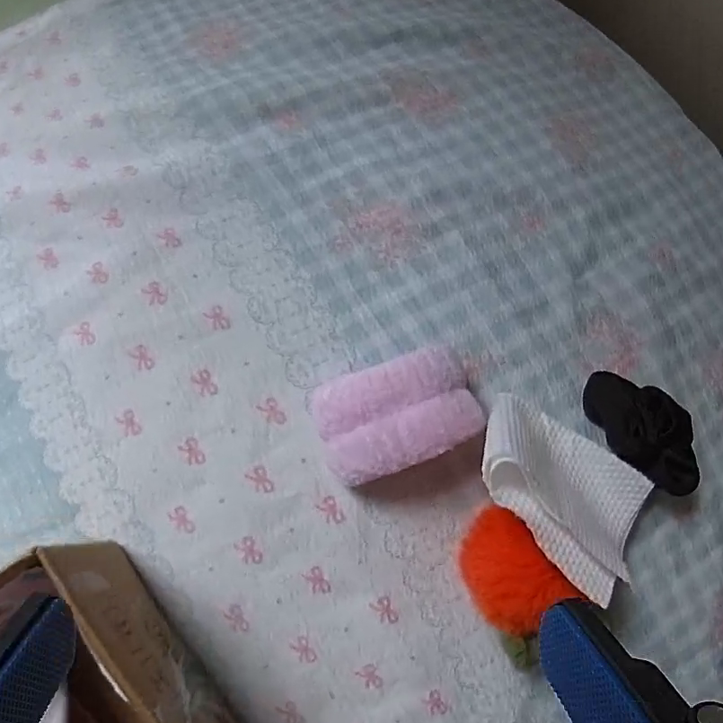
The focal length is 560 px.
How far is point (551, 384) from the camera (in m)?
0.297
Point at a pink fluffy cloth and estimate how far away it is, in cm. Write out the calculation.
Position in the image: (401, 413)
Endpoints: (323, 440), (466, 388)
Apparent span = √((466 − 323)² + (440 − 388)²) = 152 px
Real span ≈ 7.5 cm
Depth = focal length × real span / apparent span = 560 × 7.5 / 152 = 27.6 cm
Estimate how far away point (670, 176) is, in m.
0.316
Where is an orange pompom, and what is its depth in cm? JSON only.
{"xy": [506, 571], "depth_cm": 23.6}
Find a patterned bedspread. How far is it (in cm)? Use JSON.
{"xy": [66, 295], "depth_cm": 30.6}
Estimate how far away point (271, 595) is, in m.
0.288
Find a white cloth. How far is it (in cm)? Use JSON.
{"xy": [560, 481], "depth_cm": 26.2}
